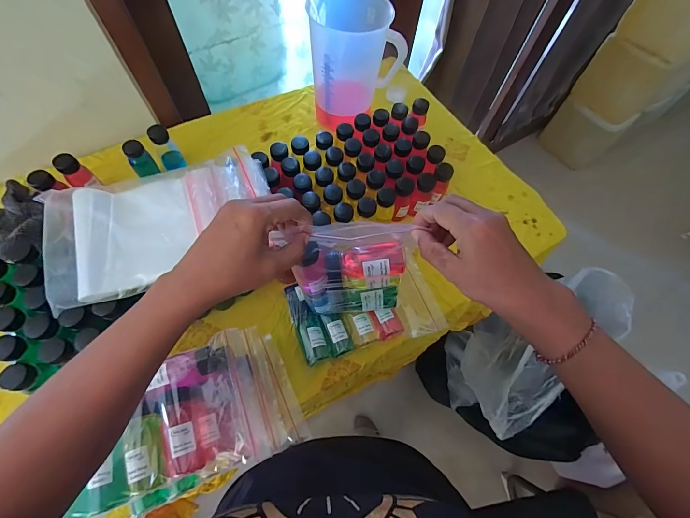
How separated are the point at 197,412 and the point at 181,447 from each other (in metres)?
0.04

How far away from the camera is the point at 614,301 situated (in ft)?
2.29

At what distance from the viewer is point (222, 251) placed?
267 millimetres

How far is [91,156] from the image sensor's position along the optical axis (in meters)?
0.63

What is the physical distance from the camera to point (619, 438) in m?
0.26

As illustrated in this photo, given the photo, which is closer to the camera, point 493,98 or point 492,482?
point 492,482

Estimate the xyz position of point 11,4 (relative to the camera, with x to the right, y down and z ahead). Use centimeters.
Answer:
(-46.1, -35.2, 45.3)

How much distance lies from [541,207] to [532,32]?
2.654ft

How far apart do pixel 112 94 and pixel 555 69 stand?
5.020 feet

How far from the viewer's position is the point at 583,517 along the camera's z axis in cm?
73.4

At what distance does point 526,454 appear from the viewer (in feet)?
3.23

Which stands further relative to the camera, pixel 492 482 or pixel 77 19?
pixel 492 482

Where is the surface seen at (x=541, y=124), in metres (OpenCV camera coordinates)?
(1.007, -0.686, 1.678)

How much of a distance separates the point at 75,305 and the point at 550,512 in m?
1.01

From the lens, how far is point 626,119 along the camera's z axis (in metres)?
1.43

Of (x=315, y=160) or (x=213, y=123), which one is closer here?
(x=315, y=160)

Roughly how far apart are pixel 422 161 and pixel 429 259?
1.147 ft

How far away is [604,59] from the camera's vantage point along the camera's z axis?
137.9 centimetres

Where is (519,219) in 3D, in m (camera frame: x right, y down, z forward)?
(0.339, -0.076, 0.637)

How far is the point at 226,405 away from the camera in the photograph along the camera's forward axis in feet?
1.34

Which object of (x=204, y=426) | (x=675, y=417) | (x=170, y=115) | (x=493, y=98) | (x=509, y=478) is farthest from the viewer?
(x=493, y=98)

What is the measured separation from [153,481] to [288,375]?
19.7 cm

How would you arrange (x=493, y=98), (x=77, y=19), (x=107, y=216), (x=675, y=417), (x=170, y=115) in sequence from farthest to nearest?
(x=493, y=98) → (x=170, y=115) → (x=77, y=19) → (x=107, y=216) → (x=675, y=417)
